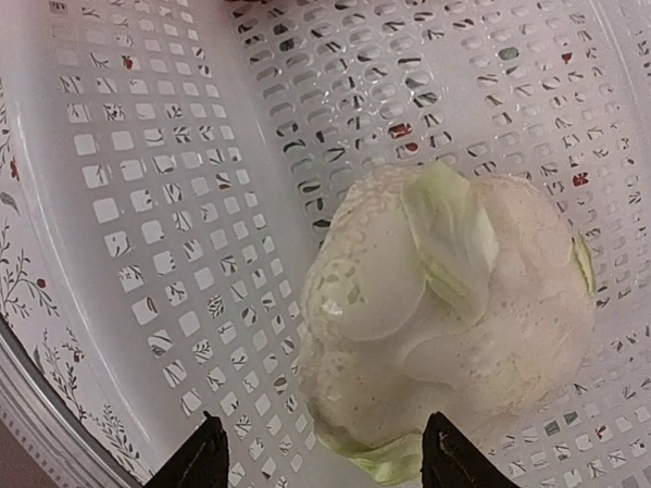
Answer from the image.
In this photo, of the cabbage at pixel (x=437, y=300) and the spot at pixel (x=218, y=154), the one closer to the camera is the cabbage at pixel (x=437, y=300).
The white plastic basket at pixel (x=134, y=180) has a depth from the camera of 10 cm.
Taking depth into account, the white plastic basket at pixel (x=134, y=180) and the cabbage at pixel (x=437, y=300) are 9 cm apart.
The distance from the spot at pixel (x=97, y=210) to the spot at pixel (x=529, y=255) is 13 cm.
Seen from the camera, the spot at pixel (x=185, y=183) lies further off than the spot at pixel (x=120, y=114) by about 2 cm.
In the real scene, the spot at pixel (x=185, y=183) and the spot at pixel (x=120, y=114) are separated by 3 cm, point to point.
The camera sees the spot at pixel (x=529, y=255) at a depth of 10 cm.
